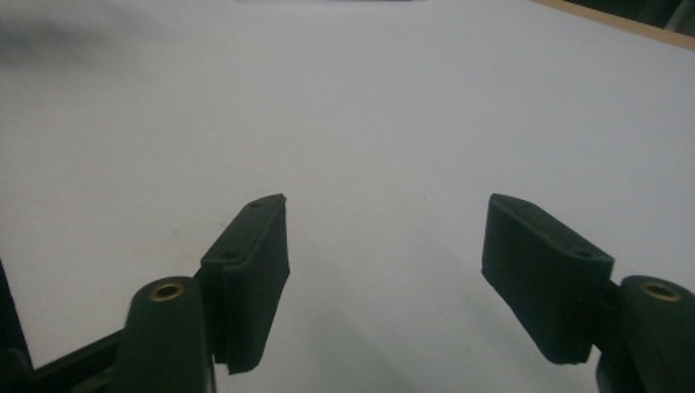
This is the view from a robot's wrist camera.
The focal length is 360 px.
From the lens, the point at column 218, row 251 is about 2.8 in away.
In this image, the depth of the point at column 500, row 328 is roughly 5.7 in.
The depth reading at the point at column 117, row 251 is 6.5 in.
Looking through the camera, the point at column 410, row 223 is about 7.1 in away.
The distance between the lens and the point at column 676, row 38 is 14.8 in.
